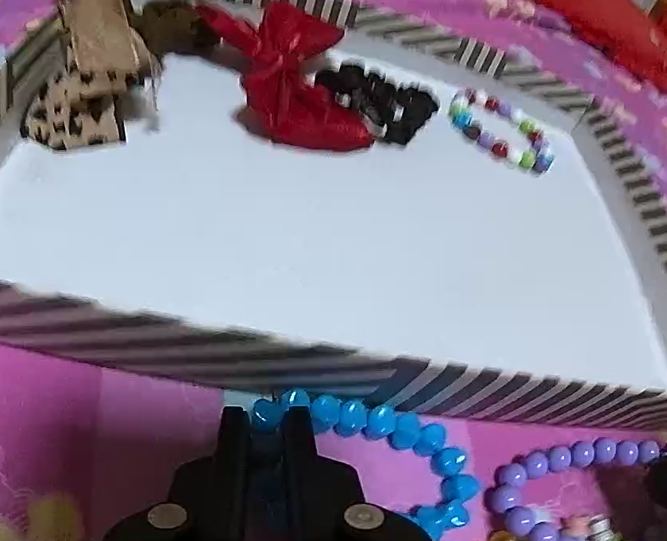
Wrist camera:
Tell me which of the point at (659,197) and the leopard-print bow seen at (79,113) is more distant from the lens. The point at (659,197).
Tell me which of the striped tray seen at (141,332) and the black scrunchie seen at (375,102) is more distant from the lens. The black scrunchie.
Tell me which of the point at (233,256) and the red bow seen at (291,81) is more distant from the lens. The red bow seen at (291,81).
